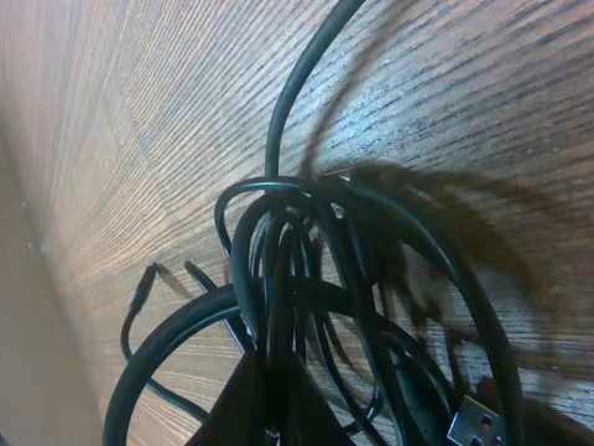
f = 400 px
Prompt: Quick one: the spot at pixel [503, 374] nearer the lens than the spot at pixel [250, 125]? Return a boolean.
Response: True

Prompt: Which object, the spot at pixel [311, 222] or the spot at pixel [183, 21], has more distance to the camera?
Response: The spot at pixel [183, 21]

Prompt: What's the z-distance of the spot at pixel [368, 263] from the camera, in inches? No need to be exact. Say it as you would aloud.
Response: Four inches

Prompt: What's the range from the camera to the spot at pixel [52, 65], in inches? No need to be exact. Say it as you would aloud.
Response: Twelve inches

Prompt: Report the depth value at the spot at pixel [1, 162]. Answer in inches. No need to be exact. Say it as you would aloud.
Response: Twenty-eight inches

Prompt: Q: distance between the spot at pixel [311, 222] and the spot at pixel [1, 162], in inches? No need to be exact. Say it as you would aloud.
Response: Thirty-two inches

